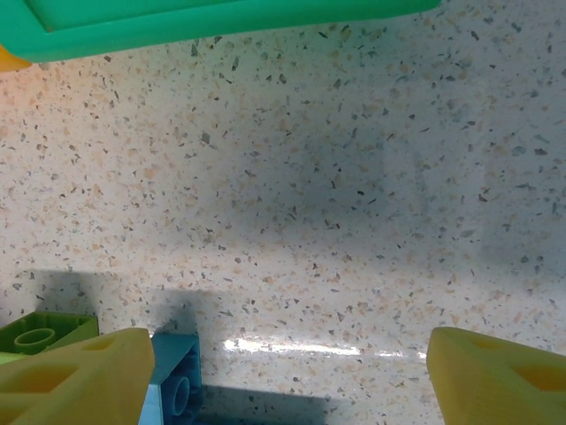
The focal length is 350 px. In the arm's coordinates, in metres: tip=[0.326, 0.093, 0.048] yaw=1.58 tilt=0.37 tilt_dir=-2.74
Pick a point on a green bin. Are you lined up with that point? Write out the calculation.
Green bin: pixel (222, 18)
Going straight down, the gripper lands at: (304, 294)
Offset right in the image ≈ -0.018 m
Offset up in the image ≈ 0.087 m
Image right, in the arm's axes = (cos(yaw), sin(yaw)) = (cos(1.58), sin(1.58)) = (-0.009, 1.000)
Image up, in the arm's axes = (-sin(yaw), cos(yaw)) = (-1.000, -0.009)
Move = offset right * image right + offset up * image up = -0.018 * (-0.009, 1.000) + 0.087 * (-1.000, -0.009) = (-0.087, -0.019) m
New position = tip + move = (0.326, 0.093) + (-0.087, -0.019) = (0.239, 0.074) m
Length of the move = sqrt((-0.087)^2 + (-0.019)^2) = 0.089 m
Lined up (within 0.02 m)? 0.089 >= 0.02, so no
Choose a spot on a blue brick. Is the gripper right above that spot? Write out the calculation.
Blue brick: pixel (178, 382)
Going straight down, the gripper lands at: (304, 294)
Offset right in the image ≈ -0.045 m
Offset up in the image ≈ -0.030 m
Image right, in the arm's axes = (cos(yaw), sin(yaw)) = (cos(1.58), sin(1.58)) = (-0.009, 1.000)
Image up, in the arm's axes = (-sin(yaw), cos(yaw)) = (-1.000, -0.009)
Move = offset right * image right + offset up * image up = -0.045 * (-0.009, 1.000) + (-0.030) * (-1.000, -0.009) = (0.030, -0.045) m
New position = tip + move = (0.326, 0.093) + (0.030, -0.045) = (0.356, 0.048) m
Length of the move = sqrt(0.030^2 + (-0.045)^2) = 0.054 m
Lined up (within 0.02 m)? 0.054 >= 0.02, so no
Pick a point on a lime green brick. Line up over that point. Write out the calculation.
Lime green brick: pixel (40, 332)
Going straight down, the gripper lands at: (304, 294)
Offset right in the image ≈ -0.107 m
Offset up in the image ≈ -0.017 m
Image right, in the arm's axes = (cos(yaw), sin(yaw)) = (cos(1.58), sin(1.58)) = (-0.009, 1.000)
Image up, in the arm's axes = (-sin(yaw), cos(yaw)) = (-1.000, -0.009)
Move = offset right * image right + offset up * image up = -0.107 * (-0.009, 1.000) + (-0.017) * (-1.000, -0.009) = (0.018, -0.107) m
New position = tip + move = (0.326, 0.093) + (0.018, -0.107) = (0.344, -0.014) m
Length of the move = sqrt(0.018^2 + (-0.107)^2) = 0.109 m
Lined up before the move (within 0.02 m)? 0.109 >= 0.02, so no
